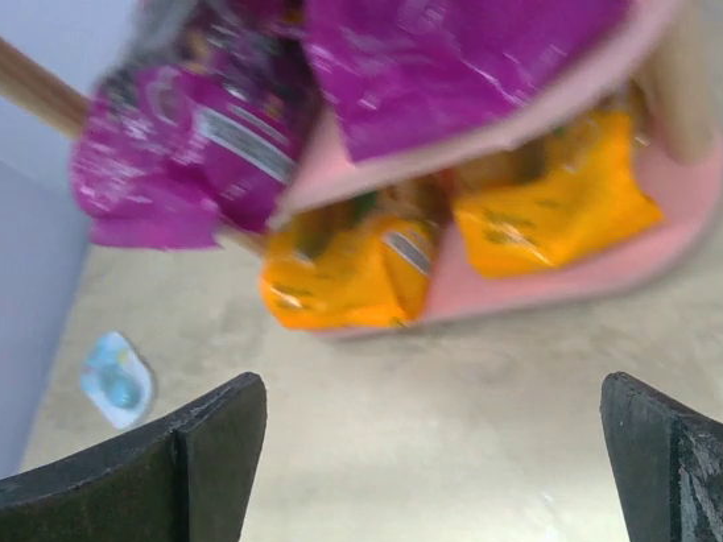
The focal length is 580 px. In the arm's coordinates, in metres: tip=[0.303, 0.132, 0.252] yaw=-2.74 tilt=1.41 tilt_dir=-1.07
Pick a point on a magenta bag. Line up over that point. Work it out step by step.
Magenta bag: pixel (205, 106)
Going straight down, the gripper lands at: (643, 519)
Offset right in the picture ≈ -0.115 m
Offset up in the picture ≈ 0.156 m
Picture right, in the arm's axes = (cos(yaw), sin(yaw)) = (cos(-2.74), sin(-2.74)) = (-0.920, -0.391)
Picture up, in the arm's axes = (-sin(yaw), cos(yaw)) = (0.391, -0.920)
Move = offset right × picture right + offset up × picture up = -0.115 × (-0.920, -0.391) + 0.156 × (0.391, -0.920) = (0.167, -0.099) m
New position = tip + move = (0.303, 0.132) + (0.167, -0.099) = (0.470, 0.033) m
Length of the move = √(0.167² + (-0.099)²) = 0.194 m
Lined up to begin with (within 0.02 m)? 0.194 ≥ 0.02, so no
